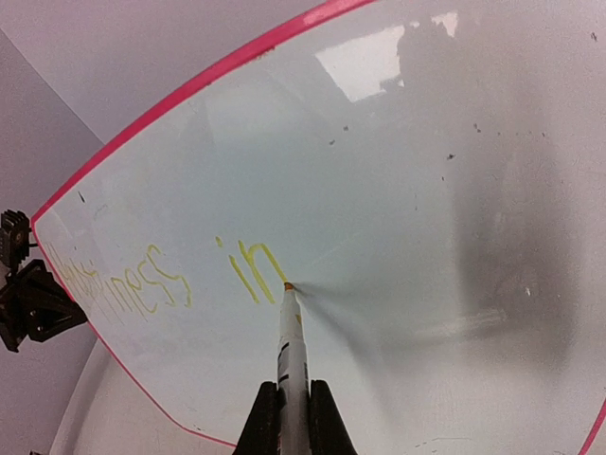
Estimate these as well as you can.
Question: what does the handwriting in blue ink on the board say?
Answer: The writing is yellow, not blue, and it looks like "Happiness in".

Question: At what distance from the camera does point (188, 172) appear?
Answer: 0.134 m.

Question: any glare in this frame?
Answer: Yes, a bright reflection near the top

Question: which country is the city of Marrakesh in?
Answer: Morocco

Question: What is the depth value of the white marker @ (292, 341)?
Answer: 0.110 m.

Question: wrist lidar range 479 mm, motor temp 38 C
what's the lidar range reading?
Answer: The wrist lidar range reads 479 mm.

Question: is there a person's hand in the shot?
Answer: No, none visible

